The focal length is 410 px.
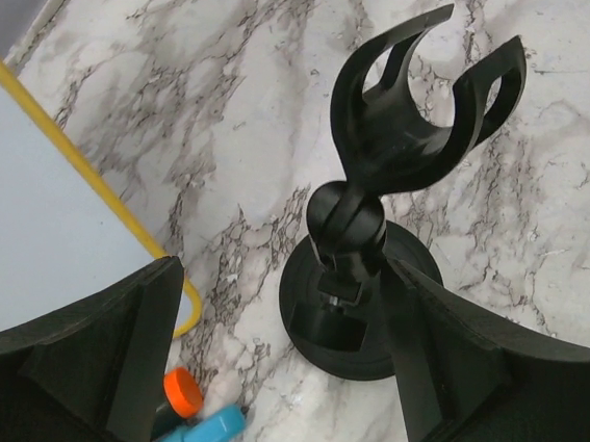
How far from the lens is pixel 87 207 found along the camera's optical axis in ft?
0.712

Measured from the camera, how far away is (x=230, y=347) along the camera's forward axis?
295 millimetres

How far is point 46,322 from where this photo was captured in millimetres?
87

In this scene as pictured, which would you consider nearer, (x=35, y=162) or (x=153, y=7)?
(x=35, y=162)

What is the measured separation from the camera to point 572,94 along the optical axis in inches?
11.90

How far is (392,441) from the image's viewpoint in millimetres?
260

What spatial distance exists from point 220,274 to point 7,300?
13.3 cm

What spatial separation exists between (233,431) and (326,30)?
1.067 ft

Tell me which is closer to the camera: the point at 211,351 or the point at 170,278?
the point at 170,278

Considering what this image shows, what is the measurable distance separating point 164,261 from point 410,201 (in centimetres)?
21.1

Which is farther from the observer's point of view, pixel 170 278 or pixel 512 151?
pixel 512 151

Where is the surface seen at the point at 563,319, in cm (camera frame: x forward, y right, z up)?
(26.2, 17.5, -6.4)

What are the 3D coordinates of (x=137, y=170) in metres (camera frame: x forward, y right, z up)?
(0.351, -0.135, 0.044)

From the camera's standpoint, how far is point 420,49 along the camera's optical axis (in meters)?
0.336

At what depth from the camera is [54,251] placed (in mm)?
226

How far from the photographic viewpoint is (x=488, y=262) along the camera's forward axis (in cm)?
28.0

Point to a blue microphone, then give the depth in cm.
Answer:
(197,437), 25.7 cm

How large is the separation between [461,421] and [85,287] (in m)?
0.228
